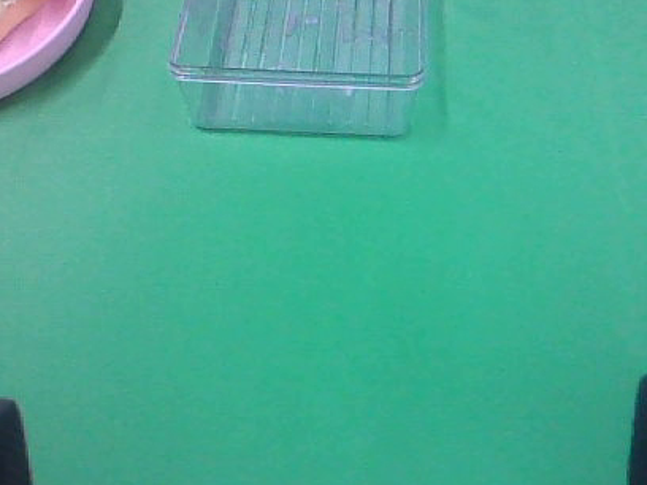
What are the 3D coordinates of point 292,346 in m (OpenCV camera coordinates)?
(-0.014, 0.048, 0.365)

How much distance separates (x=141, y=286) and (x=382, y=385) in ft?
0.413

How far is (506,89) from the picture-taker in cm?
45.6

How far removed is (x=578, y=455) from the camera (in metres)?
0.336

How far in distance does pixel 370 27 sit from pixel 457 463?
271 mm

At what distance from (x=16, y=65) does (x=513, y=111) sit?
273 mm

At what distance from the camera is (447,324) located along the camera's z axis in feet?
1.217

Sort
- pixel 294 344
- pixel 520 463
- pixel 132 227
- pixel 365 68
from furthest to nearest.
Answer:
pixel 365 68 → pixel 132 227 → pixel 294 344 → pixel 520 463

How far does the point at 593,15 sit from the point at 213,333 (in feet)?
1.015

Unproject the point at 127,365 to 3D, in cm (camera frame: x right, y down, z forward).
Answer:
(-8.9, 5.6, 36.0)

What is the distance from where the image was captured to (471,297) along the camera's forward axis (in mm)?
379

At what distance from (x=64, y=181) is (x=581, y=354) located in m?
0.274

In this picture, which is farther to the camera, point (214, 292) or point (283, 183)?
point (283, 183)

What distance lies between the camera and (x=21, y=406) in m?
0.350

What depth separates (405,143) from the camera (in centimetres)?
43.4

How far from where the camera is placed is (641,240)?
397 mm

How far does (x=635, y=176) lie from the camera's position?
41.9cm

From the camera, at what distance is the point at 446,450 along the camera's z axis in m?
0.337

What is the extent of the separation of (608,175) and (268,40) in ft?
0.690

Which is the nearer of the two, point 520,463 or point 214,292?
point 520,463

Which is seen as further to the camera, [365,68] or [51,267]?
[365,68]

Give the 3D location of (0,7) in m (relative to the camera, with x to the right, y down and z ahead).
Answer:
(-0.184, -0.134, 0.453)

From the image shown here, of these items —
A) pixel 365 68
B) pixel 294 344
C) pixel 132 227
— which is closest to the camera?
pixel 294 344
